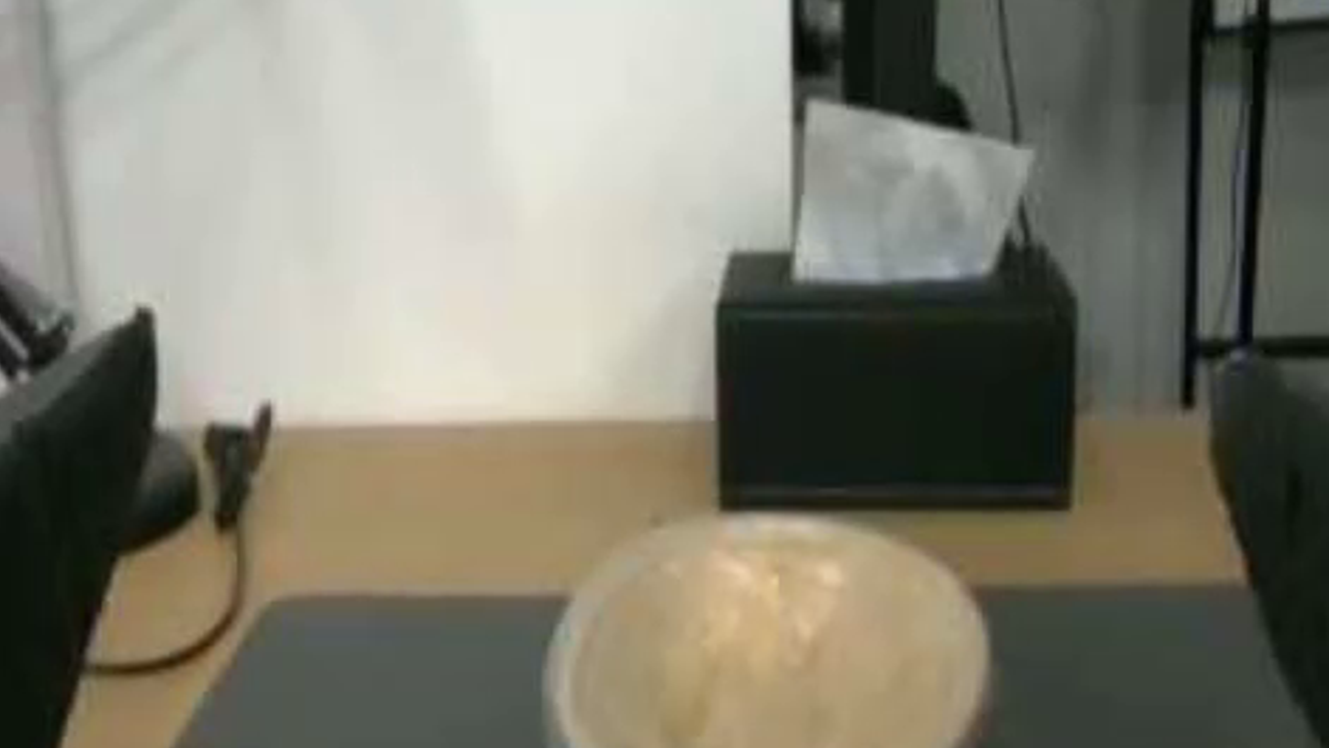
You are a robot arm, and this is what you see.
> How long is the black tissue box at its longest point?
7.6 inches
